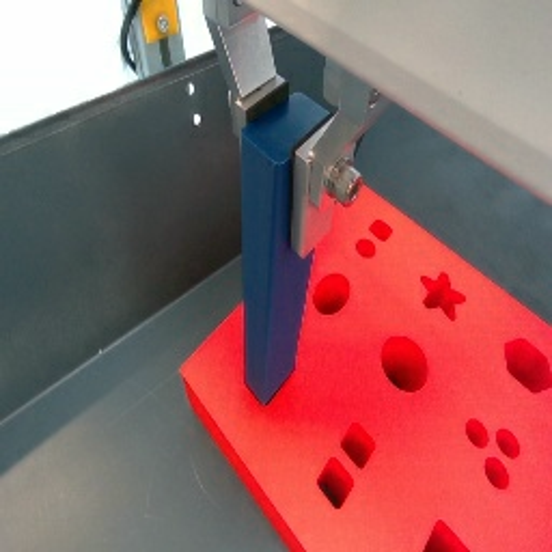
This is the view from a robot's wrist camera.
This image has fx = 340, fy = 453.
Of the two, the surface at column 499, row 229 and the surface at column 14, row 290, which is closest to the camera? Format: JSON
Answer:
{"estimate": "surface at column 14, row 290"}
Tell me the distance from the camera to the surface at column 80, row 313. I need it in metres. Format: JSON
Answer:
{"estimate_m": 0.282}
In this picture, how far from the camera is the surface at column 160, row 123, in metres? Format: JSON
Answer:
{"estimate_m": 0.270}
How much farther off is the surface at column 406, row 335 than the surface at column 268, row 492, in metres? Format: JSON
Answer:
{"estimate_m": 0.055}
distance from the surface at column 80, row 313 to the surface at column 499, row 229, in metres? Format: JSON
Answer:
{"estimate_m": 0.388}
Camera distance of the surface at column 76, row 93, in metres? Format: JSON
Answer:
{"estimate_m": 0.311}
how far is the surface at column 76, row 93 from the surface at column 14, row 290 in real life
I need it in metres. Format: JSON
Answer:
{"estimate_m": 0.150}
